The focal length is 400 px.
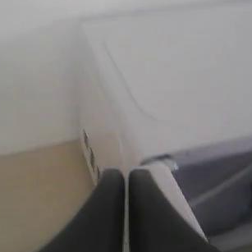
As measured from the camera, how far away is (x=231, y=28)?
528mm

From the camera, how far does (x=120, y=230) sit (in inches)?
3.32

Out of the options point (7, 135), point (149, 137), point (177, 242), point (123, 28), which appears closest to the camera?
point (177, 242)

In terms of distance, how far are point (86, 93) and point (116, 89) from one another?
12.9 centimetres

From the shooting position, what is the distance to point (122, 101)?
416mm

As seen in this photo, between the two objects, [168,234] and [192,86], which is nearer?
[168,234]

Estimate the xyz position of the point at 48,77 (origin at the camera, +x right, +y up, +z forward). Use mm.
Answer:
(-116, 73, 605)

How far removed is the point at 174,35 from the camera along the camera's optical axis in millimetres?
513

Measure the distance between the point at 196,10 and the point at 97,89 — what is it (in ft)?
0.652

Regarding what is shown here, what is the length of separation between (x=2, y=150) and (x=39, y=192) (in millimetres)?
99

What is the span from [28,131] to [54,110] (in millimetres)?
59

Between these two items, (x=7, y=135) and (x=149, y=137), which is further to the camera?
(x=7, y=135)

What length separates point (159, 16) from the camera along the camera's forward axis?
55.2 centimetres

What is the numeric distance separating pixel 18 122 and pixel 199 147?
1.219ft

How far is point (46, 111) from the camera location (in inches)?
25.64

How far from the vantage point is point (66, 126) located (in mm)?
690

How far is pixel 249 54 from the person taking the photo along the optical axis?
48.1 cm

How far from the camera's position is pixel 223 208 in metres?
0.549

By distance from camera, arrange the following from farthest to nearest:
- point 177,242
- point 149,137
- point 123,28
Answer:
point 123,28
point 149,137
point 177,242

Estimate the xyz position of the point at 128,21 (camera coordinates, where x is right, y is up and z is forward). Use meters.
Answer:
(0.003, 0.143, 0.542)

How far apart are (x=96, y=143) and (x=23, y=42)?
0.559 ft

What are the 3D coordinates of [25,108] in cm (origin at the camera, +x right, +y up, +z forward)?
(-15.8, 2.7, 63.3)

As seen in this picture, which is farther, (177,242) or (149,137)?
(149,137)
